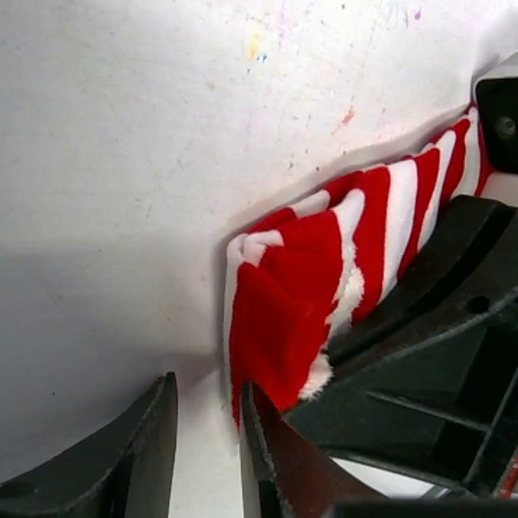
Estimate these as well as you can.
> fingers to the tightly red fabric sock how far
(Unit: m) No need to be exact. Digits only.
0.04
